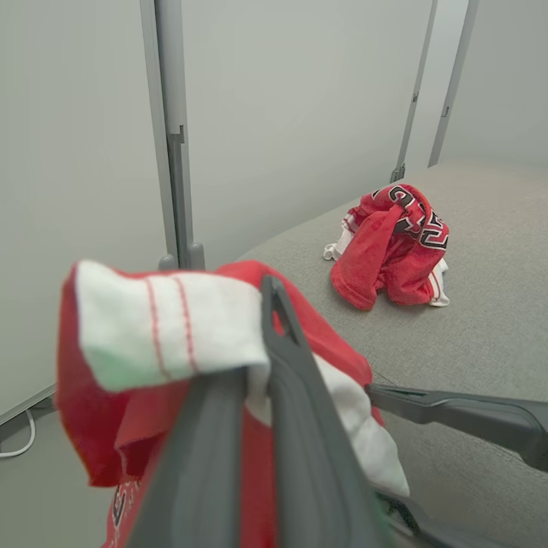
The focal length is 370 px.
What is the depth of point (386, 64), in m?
1.16
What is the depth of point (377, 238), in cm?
43.8
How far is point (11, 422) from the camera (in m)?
0.70
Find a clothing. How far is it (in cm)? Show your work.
Location: (389, 248)
Edges: (383, 188), (388, 297)
Span in the image = √((388 - 383)² + (297 - 188)²) = 109 px
Physical span ≈ 14.1 cm
Distance from the camera = focal length · physical span / span in the image = 370 · 14.1 / 109 = 47.9 cm
